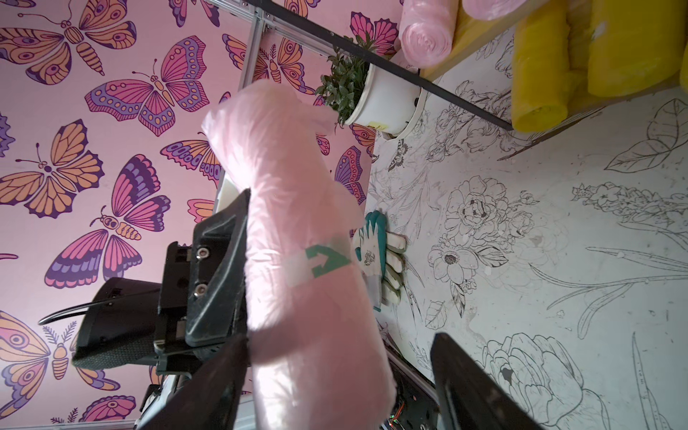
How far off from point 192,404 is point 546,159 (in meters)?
0.386

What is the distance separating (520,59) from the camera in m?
0.286

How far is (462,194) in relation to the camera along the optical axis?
399mm

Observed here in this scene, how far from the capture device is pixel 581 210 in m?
0.254

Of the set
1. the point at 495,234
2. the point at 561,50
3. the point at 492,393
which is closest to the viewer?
the point at 492,393

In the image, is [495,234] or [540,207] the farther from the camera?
[495,234]

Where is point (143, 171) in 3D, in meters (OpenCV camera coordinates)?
(-0.474, -0.089, 0.588)

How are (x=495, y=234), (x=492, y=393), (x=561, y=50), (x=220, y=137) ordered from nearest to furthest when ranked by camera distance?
(x=492, y=393), (x=220, y=137), (x=561, y=50), (x=495, y=234)

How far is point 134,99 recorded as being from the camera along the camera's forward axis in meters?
0.586

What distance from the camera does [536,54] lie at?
0.268m

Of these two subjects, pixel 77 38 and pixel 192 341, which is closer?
pixel 192 341

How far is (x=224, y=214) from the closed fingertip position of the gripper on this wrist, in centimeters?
8.4

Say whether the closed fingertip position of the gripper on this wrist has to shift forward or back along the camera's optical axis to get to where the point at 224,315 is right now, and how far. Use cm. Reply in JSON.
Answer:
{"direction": "forward", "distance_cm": 3.0}

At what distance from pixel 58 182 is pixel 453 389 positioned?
808mm

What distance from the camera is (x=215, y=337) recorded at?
0.132 metres

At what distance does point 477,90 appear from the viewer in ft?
1.338

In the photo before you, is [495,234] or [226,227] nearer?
[226,227]

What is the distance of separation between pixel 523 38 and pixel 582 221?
207 millimetres

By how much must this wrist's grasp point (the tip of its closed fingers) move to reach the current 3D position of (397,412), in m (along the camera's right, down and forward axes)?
(0.102, 0.271, 0.317)

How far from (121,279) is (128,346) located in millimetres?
50

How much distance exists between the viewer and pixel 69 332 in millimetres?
533

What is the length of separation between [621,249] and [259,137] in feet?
1.065

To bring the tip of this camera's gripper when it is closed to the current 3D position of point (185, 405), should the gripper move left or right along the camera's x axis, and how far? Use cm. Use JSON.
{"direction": "left", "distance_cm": 4.1}

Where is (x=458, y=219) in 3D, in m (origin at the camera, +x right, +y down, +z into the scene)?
(0.198, 0.013, 0.396)

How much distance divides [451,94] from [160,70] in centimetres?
69.5

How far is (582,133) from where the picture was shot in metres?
0.265

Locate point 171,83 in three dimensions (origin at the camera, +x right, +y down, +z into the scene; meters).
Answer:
(-0.423, -0.302, 0.613)
